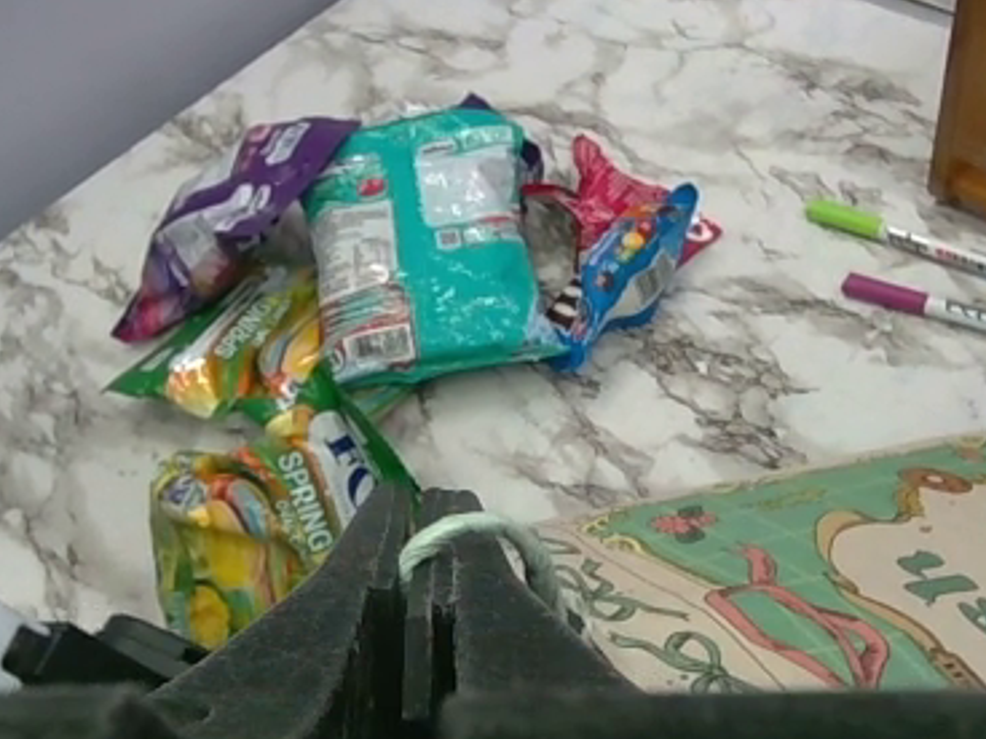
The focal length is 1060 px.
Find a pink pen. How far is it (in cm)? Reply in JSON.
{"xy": [866, 290], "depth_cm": 54.1}
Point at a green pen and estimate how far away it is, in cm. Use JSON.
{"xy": [858, 223], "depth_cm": 57.0}
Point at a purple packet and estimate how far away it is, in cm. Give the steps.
Location: (234, 199)
Edge pixels: (127, 341), (295, 122)
Size in pixels = sqrt((295 - 127)^2 + (341 - 122)^2) = 276 px
Real size ≈ 16.5 cm
Depth = focal length * real size / size in pixels = 1060 * 16.5 / 276 = 63.4 cm
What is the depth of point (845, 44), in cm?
67.5
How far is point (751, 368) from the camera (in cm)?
53.7
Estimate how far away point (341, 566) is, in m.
0.11
